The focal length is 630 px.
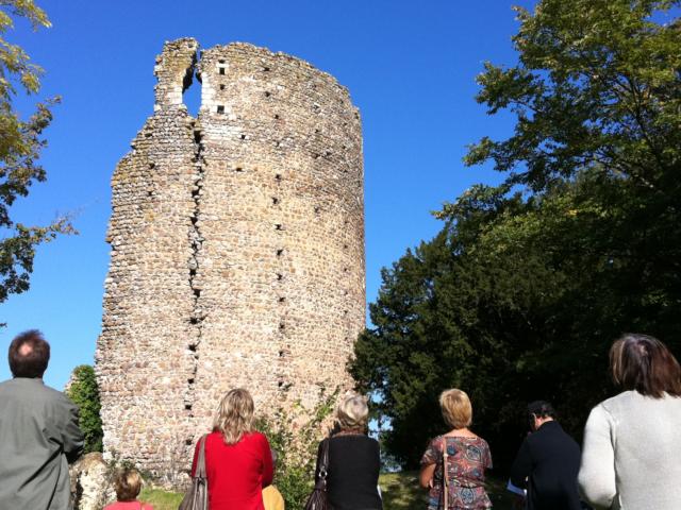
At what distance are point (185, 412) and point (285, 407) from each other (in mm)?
2560

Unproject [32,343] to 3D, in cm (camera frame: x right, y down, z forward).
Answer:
(-195, 56, 401)

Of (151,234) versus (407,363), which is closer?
(151,234)

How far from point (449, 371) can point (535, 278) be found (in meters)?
3.43

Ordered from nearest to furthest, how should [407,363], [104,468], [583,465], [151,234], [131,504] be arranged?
[583,465] < [131,504] < [104,468] < [151,234] < [407,363]

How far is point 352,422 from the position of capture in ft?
15.9

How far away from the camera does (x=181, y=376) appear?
15.0 metres

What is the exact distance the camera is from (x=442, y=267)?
1991 centimetres

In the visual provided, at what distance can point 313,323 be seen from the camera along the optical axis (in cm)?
1702

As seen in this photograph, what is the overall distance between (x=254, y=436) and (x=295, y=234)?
1284cm

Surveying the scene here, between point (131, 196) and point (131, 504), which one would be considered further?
point (131, 196)

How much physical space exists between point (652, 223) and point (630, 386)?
7.06 metres

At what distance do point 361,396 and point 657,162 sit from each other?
8.15 m

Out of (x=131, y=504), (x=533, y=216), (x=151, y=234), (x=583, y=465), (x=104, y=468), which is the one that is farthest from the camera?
(x=151, y=234)

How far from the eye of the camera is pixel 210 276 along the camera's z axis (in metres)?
15.8

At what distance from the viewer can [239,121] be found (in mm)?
17094

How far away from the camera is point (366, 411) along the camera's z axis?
499 cm

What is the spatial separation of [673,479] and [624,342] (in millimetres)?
635

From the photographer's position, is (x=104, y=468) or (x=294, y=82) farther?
(x=294, y=82)

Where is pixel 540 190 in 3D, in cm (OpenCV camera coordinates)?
(375, -121, 1189)

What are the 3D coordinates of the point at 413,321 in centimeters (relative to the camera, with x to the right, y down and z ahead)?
(229, 208, 1984)

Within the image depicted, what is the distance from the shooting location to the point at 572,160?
37.1 feet

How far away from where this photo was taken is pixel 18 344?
3994 millimetres
